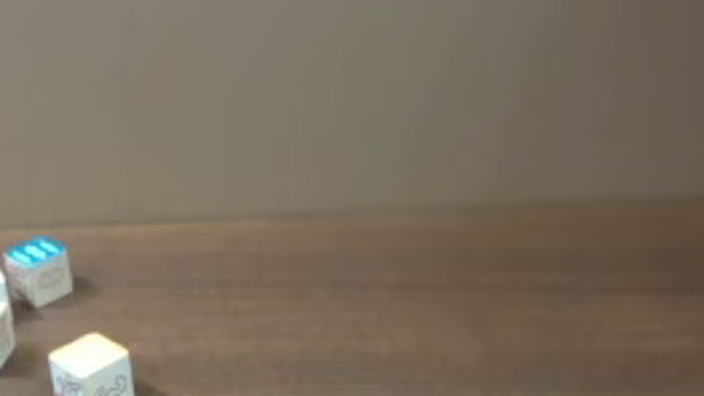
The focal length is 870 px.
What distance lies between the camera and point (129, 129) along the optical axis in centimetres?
59.6

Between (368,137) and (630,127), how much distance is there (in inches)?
6.81

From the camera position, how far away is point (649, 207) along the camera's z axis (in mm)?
639

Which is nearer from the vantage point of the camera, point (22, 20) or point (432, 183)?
point (22, 20)

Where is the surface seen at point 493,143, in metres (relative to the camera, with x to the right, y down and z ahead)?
(0.092, -0.037, 0.626)

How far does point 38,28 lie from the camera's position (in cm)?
56.1

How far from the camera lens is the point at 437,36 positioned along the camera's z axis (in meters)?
0.59

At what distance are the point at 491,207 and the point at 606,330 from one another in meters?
0.17

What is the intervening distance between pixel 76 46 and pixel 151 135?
0.08m

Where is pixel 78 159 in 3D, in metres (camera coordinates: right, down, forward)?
(-0.196, -0.029, 0.602)

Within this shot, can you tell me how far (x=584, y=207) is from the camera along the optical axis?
63.9 centimetres

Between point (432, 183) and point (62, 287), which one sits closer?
point (62, 287)

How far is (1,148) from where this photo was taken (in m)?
0.59

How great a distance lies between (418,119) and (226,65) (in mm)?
136

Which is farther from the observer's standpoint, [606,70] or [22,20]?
[606,70]

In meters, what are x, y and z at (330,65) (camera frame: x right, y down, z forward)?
(-0.017, -0.088, 0.592)

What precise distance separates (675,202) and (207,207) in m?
0.32

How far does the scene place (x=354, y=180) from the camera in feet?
2.06

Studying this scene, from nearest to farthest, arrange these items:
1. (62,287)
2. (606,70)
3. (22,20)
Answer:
(62,287)
(22,20)
(606,70)

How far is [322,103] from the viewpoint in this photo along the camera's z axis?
1.979 feet

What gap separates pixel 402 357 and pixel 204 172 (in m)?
0.23

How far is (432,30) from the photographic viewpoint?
0.59 metres

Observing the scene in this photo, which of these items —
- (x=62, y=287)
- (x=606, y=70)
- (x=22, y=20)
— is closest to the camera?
(x=62, y=287)
